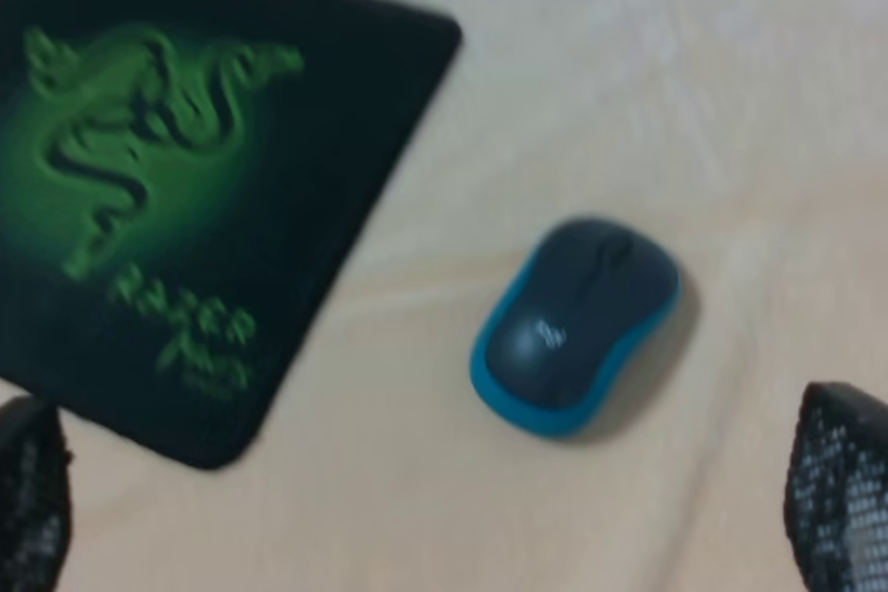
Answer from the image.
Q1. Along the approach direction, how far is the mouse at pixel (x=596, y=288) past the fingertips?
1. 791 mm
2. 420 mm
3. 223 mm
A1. 3

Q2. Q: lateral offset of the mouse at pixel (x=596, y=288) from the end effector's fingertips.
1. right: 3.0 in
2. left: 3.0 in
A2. 1

